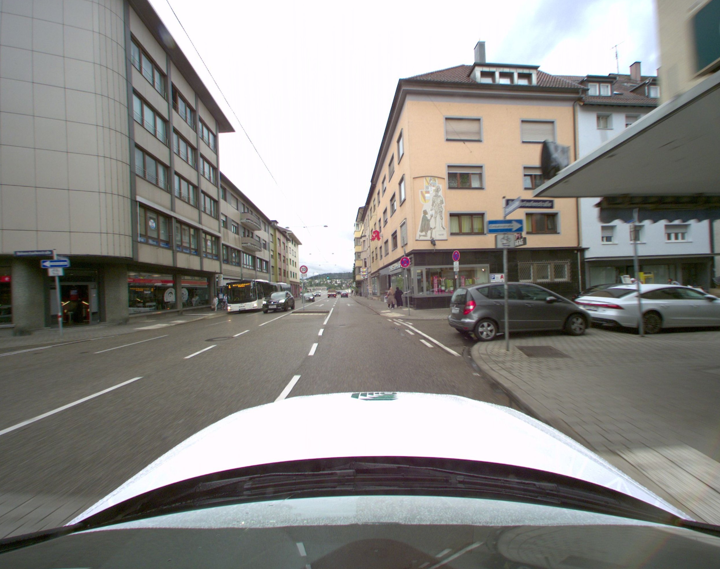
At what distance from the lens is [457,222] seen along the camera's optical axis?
18.6 meters

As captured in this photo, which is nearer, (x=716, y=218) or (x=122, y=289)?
(x=716, y=218)

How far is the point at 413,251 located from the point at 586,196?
13.1 meters

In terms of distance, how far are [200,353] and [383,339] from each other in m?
4.81

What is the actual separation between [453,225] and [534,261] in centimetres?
611

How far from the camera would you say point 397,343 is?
7556 mm

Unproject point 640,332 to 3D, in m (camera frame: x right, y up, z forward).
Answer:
(7.44, -1.24, 7.11)

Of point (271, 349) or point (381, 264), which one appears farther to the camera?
point (381, 264)

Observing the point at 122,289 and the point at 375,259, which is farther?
the point at 375,259

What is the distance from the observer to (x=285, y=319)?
49.4ft

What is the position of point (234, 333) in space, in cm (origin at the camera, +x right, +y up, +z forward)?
(-450, -175, 1025)

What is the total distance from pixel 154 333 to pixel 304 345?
8.14 meters

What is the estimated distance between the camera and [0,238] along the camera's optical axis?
13.1 m

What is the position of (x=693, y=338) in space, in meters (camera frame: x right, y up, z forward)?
(8.20, -1.30, 6.55)

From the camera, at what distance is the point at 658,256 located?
61.5 feet

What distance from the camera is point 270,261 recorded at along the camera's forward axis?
163 feet

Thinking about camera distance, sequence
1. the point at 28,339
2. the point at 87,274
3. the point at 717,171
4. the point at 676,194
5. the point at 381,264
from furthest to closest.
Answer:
the point at 381,264
the point at 87,274
the point at 28,339
the point at 676,194
the point at 717,171

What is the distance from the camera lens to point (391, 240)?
25.3 meters

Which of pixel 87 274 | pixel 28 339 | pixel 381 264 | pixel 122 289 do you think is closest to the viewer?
pixel 28 339

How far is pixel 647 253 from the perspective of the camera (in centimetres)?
1914

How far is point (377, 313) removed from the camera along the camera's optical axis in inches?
716

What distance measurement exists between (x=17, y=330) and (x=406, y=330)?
1743cm

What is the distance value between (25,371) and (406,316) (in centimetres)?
1292
